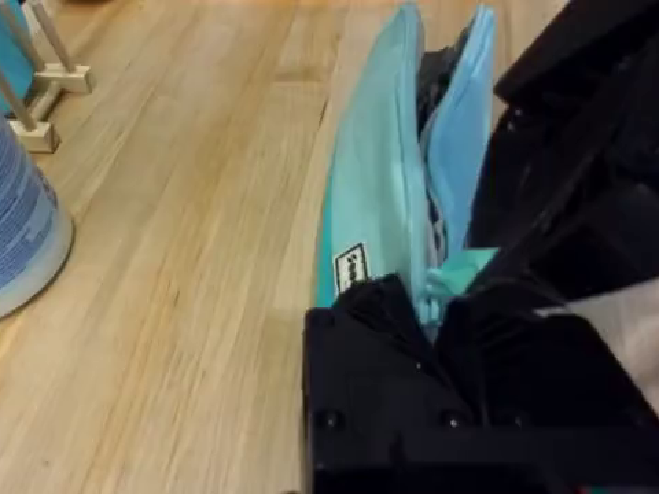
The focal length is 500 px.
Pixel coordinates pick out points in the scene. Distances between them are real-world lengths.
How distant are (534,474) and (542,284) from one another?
2.48 inches

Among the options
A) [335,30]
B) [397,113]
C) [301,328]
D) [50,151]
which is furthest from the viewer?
[335,30]

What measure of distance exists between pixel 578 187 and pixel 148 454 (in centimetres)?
21.3

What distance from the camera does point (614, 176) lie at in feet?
0.34

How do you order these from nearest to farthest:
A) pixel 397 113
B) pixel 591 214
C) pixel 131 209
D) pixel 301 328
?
pixel 591 214 → pixel 397 113 → pixel 301 328 → pixel 131 209

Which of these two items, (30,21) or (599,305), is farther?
(30,21)

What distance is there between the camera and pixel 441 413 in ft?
0.42

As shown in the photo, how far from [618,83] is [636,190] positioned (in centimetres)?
4.2

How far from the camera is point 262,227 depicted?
1.009 feet

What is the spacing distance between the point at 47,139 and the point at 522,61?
0.32 meters

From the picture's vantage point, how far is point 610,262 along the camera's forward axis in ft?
0.37

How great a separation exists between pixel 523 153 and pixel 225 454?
0.18 metres

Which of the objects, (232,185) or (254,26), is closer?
(232,185)

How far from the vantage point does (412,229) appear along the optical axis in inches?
7.70

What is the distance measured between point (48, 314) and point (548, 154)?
0.26 meters

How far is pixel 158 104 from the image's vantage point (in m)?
0.38

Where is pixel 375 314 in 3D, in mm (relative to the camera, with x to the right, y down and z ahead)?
(15, 23, 167)

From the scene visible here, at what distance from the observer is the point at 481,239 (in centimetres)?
17.1

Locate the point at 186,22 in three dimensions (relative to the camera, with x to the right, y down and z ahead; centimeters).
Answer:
(-12.8, -20.0, 44.1)

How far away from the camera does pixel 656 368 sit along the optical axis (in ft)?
0.84

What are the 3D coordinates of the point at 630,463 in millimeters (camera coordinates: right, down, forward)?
(62, 44, 106)

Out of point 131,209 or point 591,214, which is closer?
point 591,214

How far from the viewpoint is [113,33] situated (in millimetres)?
434
